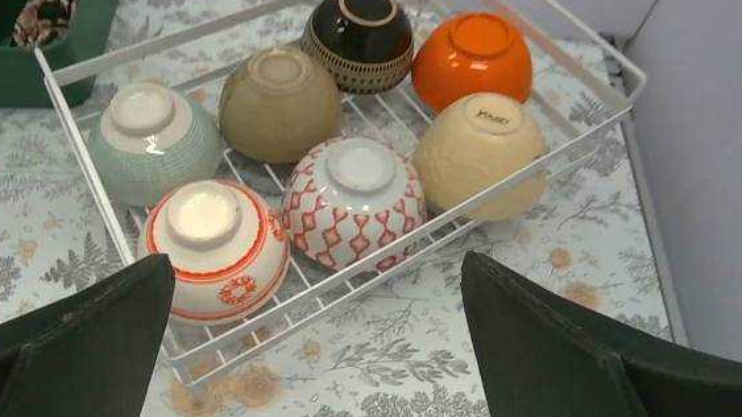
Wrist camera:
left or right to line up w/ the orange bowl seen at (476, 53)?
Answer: From what I can see, right.
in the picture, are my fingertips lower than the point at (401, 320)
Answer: No.
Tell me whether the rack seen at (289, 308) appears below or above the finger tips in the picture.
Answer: The rack seen at (289, 308) appears below the finger tips in the picture.
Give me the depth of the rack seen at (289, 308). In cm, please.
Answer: It's about 31.3 cm away.
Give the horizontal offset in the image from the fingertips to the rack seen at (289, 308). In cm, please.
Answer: Probably 1.8 cm to the left.
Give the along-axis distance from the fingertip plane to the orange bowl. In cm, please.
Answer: 30.5 cm in the pointing direction.
